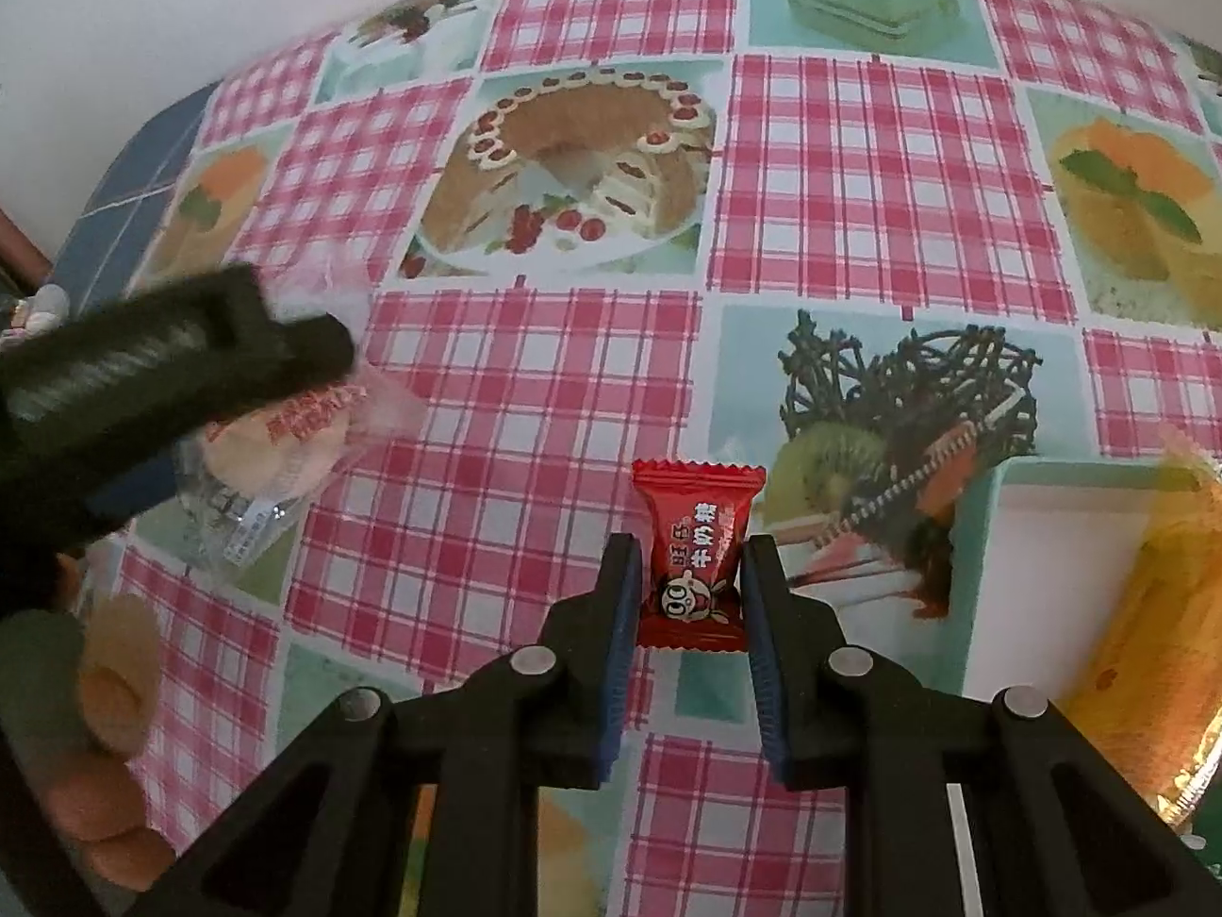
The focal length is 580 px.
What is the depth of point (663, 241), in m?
0.18
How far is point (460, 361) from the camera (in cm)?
17.3
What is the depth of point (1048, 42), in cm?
19.6
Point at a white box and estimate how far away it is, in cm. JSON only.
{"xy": [1042, 536], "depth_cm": 12.6}
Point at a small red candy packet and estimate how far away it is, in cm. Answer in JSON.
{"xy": [695, 555], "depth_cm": 11.4}
